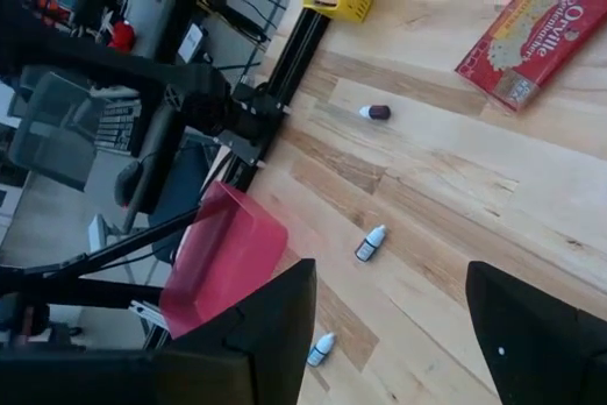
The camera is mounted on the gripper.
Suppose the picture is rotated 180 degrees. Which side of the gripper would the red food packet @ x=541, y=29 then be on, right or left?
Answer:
left
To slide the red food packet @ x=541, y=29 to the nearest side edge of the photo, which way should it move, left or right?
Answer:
right
